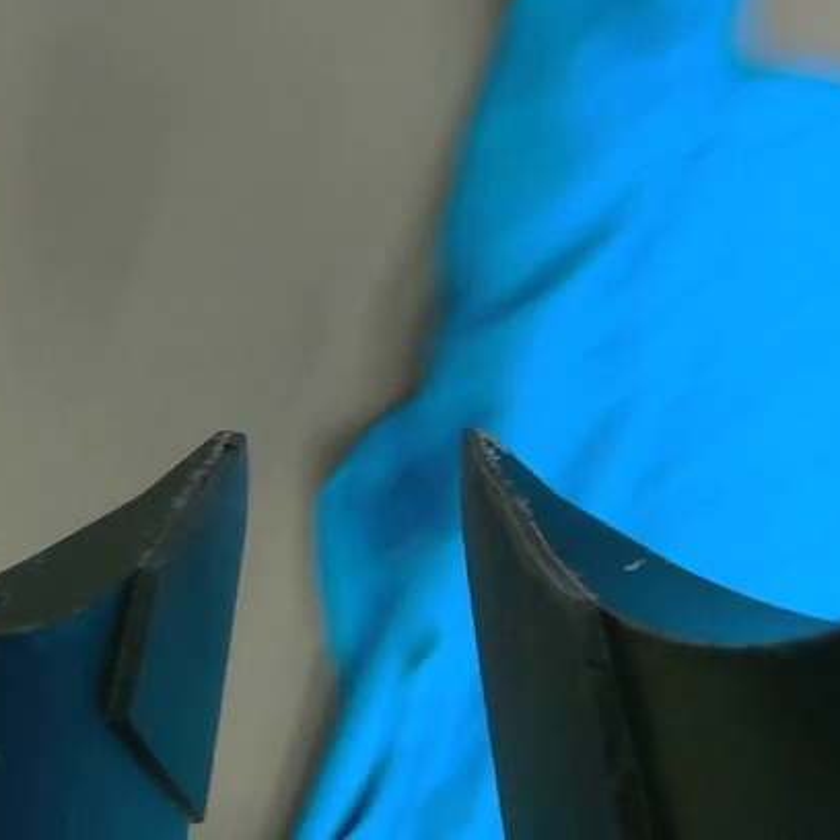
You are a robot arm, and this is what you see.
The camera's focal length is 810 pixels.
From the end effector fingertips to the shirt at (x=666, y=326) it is 19.5 cm.
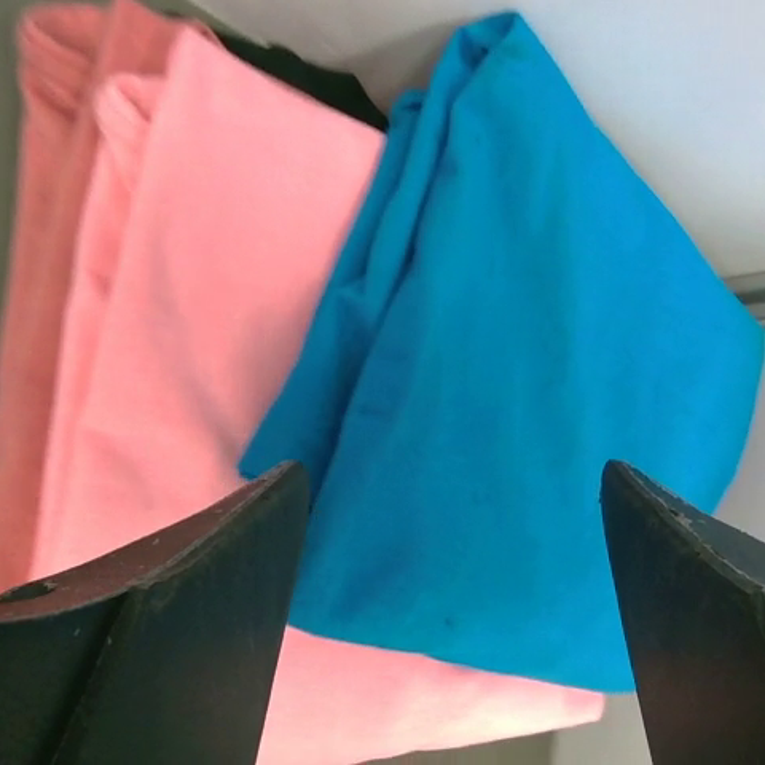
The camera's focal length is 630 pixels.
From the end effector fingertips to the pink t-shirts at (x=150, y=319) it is 9.3 cm.
